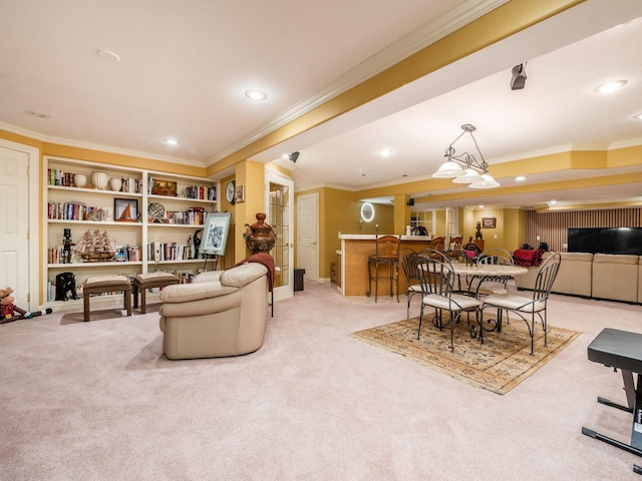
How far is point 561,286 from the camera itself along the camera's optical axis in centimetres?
569

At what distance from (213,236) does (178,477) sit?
3963 millimetres

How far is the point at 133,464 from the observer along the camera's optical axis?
1374 mm

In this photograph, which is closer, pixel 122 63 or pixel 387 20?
pixel 387 20

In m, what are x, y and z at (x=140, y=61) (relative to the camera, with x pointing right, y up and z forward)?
(-1.43, 1.43, 2.30)

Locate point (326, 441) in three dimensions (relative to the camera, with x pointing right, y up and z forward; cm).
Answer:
(3, -107, 154)

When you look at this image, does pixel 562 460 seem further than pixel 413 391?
No

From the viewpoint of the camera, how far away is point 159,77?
253cm

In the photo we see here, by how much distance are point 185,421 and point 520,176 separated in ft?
18.9

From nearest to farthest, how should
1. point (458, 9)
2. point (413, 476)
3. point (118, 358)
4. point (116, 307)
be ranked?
1. point (413, 476)
2. point (458, 9)
3. point (118, 358)
4. point (116, 307)

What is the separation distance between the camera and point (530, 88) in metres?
2.70

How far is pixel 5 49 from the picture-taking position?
2.15 m

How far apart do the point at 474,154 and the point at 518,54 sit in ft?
11.2

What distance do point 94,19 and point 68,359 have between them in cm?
266

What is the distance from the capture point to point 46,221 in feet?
13.4

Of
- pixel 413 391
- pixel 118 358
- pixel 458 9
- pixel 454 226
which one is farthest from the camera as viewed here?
pixel 454 226

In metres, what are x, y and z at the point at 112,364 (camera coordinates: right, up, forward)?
(-1.76, -1.05, 2.44)

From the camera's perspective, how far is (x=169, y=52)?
2182 millimetres

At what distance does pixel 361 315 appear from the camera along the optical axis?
13.3 feet

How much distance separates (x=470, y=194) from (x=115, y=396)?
7.27 m

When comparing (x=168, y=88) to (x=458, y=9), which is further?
(x=168, y=88)

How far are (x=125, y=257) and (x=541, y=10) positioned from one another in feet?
18.3

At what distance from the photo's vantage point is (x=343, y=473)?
1327mm
